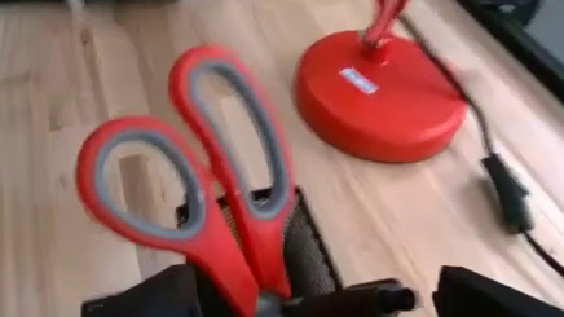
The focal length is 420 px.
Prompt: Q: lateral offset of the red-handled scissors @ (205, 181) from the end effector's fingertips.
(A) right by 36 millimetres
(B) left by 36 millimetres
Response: B

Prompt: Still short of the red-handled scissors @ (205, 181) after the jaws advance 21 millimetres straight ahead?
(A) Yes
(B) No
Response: A

